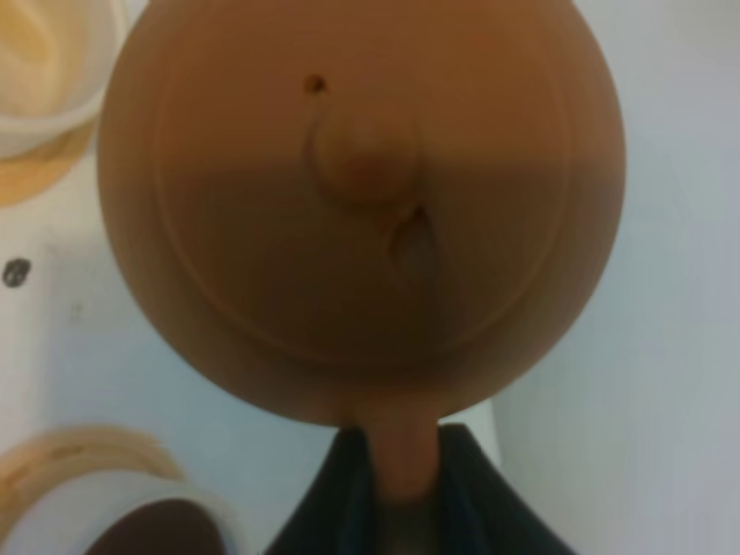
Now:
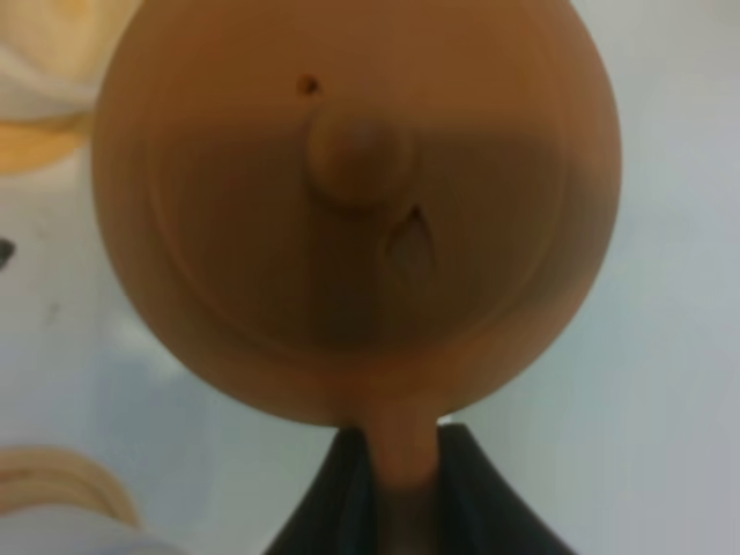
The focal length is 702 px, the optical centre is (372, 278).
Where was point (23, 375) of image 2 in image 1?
[58, 369]
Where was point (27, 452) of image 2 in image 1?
[72, 432]
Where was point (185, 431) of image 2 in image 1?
[215, 399]
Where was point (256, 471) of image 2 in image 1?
[290, 427]
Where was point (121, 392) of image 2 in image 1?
[149, 372]
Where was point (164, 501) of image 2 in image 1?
[207, 461]
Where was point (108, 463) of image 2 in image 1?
[147, 433]
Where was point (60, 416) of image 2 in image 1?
[97, 399]
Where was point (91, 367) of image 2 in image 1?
[117, 354]
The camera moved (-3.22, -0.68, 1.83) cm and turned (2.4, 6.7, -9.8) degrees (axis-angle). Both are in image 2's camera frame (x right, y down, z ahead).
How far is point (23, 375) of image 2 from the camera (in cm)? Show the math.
Match in image 1: (58, 369)
Lens distortion: small
With the camera's turn undone = (58, 369) rotated by (-2.4, -6.7, 9.8) degrees = (-63, 340)
Disparity in x = -63 - 23 = -86 px
Pixels from centre = -63 - 372 = -435 px
Depth = (focal length * move right - pixels from centre * move ahead) / disparity = (702 * (-3.22) - (-435) * 1.83) / (-86) = (-2260.44 - (-796.05)) / (-86) = -1464.39 / (-86) = 17.0 cm
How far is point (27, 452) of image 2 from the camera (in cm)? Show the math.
Match in image 1: (72, 432)
Lens distortion: small
With the camera's turn undone = (72, 432) rotated by (-2.4, -6.7, 9.8) degrees = (-60, 409)
Disparity in x = -60 - 27 = -87 px
Pixels from centre = -60 - 372 = -432 px
Depth = (focal length * move right - pixels from centre * move ahead) / disparity = (702 * (-3.22) - (-432) * 1.83) / (-87) = (-2260.44 - (-790.56)) / (-87) = -1469.88 / (-87) = 16.9 cm
